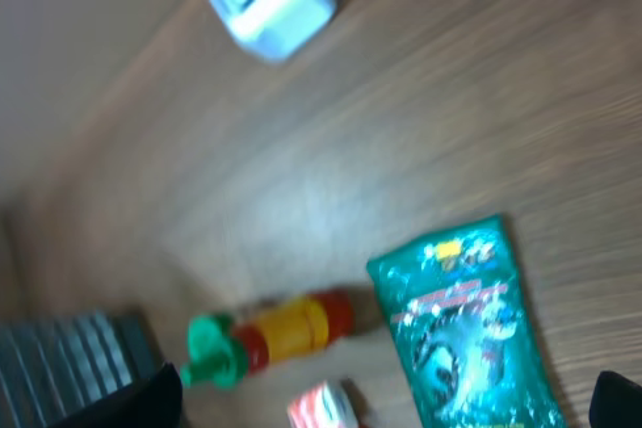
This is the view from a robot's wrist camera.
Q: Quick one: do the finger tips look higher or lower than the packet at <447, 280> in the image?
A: The finger tips are lower in the image.
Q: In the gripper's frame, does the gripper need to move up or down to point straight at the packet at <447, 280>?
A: Move down.
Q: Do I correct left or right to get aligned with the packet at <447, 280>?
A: I'd say right.
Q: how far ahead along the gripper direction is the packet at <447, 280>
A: Roughly 10.2 inches.
